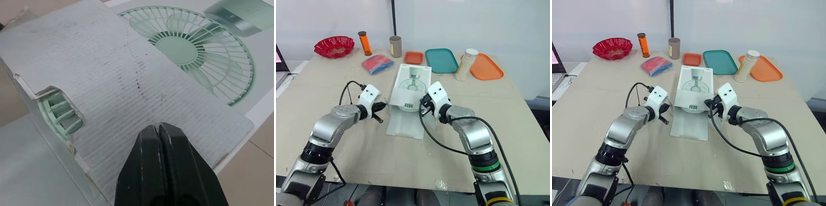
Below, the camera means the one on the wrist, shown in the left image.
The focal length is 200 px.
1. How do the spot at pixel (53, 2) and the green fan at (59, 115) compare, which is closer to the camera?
the green fan at (59, 115)
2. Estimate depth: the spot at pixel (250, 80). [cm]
13.1 centimeters
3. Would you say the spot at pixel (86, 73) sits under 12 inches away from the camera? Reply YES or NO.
YES
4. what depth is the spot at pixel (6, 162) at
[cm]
16.1 centimeters
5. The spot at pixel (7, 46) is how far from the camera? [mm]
129 millimeters
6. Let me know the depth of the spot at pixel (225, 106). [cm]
11.5 centimeters
